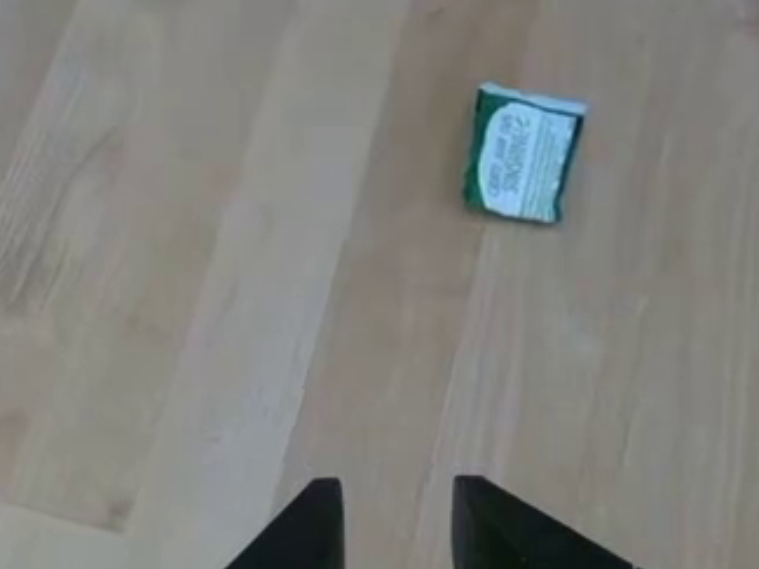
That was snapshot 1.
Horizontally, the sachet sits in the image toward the right.
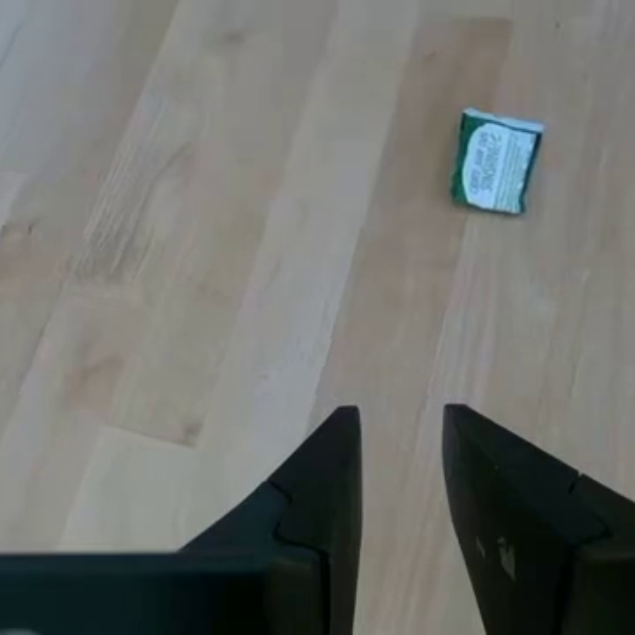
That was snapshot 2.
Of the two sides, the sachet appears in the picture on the right.
